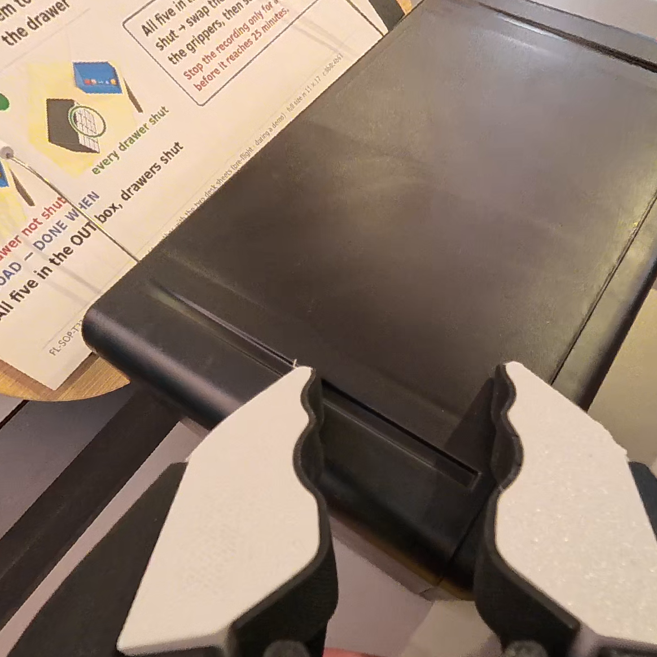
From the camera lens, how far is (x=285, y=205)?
190 mm

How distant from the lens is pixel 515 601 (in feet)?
0.191

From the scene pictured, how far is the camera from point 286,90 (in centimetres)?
27.8

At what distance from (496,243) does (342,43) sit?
19.3cm

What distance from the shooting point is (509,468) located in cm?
9.0

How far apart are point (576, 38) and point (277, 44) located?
15.1 cm

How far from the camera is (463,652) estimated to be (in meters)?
0.258

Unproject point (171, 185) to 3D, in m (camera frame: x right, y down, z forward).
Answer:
(-0.068, -0.062, 0.243)

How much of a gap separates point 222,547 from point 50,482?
0.368 m

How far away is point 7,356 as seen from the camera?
8.01 inches

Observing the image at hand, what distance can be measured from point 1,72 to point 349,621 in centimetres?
32.8

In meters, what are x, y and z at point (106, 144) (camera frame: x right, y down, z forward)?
(-0.091, -0.074, 0.234)

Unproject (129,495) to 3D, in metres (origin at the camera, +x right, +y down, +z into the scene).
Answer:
(-0.147, 0.130, 0.358)

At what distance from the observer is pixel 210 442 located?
0.098m

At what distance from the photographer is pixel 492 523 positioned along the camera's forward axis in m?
0.069

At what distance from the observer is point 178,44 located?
0.256 meters

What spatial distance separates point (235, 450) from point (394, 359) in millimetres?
66

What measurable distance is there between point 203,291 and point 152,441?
0.250m
